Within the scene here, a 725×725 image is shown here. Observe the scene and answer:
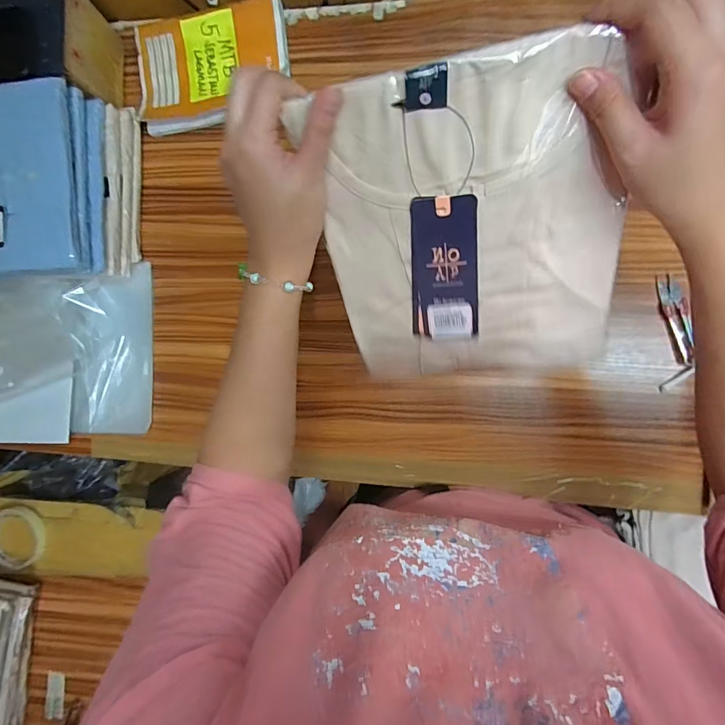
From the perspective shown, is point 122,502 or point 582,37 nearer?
point 582,37

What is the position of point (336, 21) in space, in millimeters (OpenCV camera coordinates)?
(-32, -442, 535)

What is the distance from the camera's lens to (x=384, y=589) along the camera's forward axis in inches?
9.18

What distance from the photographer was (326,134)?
258 mm

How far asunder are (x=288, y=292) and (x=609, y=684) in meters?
0.283

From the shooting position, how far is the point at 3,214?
0.471 metres

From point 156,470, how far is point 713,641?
0.652 metres

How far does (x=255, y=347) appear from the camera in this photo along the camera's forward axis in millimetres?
312

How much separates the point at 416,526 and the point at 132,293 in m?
0.498

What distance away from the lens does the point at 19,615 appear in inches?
22.06

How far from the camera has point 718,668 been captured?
18.5cm

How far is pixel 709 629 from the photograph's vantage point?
0.203 metres

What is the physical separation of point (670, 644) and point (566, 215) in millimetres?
249

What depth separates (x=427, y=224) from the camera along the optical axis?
28.9 centimetres

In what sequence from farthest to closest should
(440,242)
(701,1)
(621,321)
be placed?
(621,321) > (440,242) > (701,1)

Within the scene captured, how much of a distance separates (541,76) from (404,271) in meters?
0.143

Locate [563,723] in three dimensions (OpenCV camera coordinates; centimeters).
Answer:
(8.8, 15.8, 18.1)

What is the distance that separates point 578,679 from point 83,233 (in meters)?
0.605

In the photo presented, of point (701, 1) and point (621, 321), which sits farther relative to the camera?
point (621, 321)

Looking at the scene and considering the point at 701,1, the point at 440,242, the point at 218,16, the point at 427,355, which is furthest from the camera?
the point at 218,16

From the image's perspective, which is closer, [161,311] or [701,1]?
[701,1]

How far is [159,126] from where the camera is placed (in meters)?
0.572

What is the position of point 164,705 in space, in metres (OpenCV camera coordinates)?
(-0.090, 0.156, 0.192)
